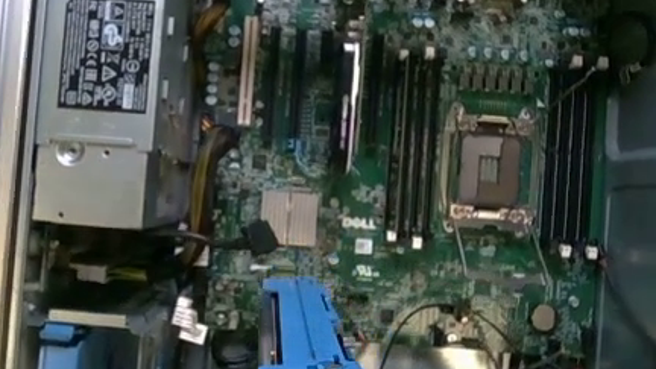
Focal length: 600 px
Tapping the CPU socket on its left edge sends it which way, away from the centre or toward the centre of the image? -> away from the centre
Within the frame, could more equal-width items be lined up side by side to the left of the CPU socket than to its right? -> yes
